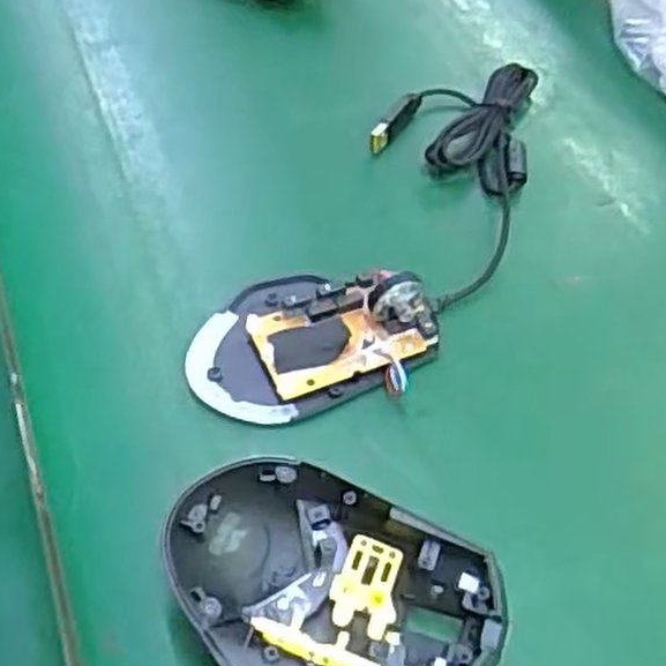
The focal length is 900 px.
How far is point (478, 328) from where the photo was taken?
42.4 centimetres

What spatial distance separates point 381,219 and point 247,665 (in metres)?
0.242

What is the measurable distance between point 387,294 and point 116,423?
0.130 metres

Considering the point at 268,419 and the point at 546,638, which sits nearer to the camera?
the point at 546,638

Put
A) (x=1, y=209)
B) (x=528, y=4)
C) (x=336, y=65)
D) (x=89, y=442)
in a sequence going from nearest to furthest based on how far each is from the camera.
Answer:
(x=89, y=442) → (x=1, y=209) → (x=336, y=65) → (x=528, y=4)

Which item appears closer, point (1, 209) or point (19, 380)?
point (19, 380)

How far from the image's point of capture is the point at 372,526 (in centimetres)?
34.3

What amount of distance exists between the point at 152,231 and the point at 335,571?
20.4 centimetres

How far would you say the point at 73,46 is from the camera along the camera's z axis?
0.539 metres

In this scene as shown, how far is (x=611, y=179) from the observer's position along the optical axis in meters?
0.491

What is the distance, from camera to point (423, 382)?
0.400 metres

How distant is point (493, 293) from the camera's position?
438mm

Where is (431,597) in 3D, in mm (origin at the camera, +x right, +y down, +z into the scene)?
(36, 96, 331)

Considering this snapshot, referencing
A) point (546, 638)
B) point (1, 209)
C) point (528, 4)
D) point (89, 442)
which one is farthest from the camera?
point (528, 4)

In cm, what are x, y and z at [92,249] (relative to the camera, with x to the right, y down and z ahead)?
(-11.8, -4.1, 44.3)

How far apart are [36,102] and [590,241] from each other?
0.311m

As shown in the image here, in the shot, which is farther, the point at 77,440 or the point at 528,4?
the point at 528,4

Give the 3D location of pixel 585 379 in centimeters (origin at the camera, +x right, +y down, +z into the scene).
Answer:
(11.4, 2.1, 40.8)

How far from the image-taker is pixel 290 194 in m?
0.475

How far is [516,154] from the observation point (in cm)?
48.1

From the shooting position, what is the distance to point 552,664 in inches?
13.11

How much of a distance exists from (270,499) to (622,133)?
0.311m

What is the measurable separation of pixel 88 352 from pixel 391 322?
5.40 inches
